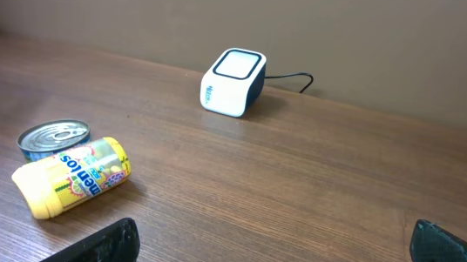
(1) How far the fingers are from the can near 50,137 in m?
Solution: That's about 0.379 m.
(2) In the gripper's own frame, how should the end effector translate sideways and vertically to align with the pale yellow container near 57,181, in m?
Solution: The gripper should go 0.210 m left and 0.087 m down.
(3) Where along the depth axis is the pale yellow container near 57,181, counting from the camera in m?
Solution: Its depth is about 0.269 m.
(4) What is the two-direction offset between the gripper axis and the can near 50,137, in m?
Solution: Aligning the claw with the can near 50,137 in the end effector's frame takes 0.282 m left and 0.084 m down.
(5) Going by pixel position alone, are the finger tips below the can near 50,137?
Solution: Yes.
